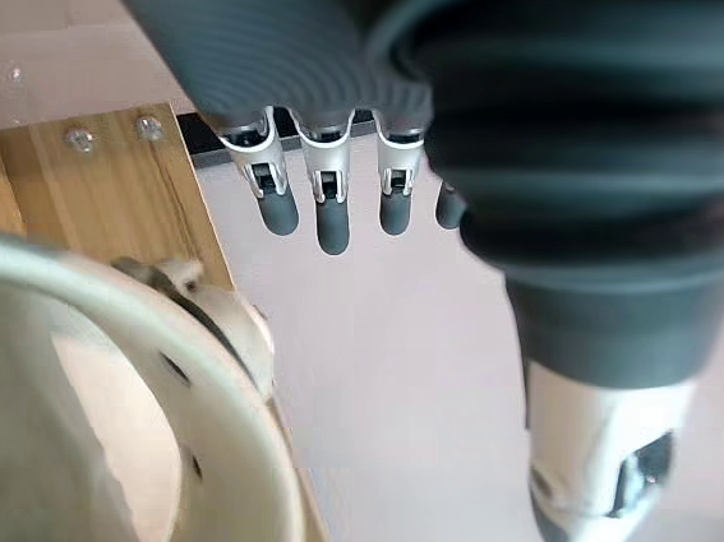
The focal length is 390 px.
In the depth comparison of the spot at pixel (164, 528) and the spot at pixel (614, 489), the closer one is the spot at pixel (614, 489).
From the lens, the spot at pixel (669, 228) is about 0.04 m away.
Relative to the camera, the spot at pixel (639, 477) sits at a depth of 0.06 m.
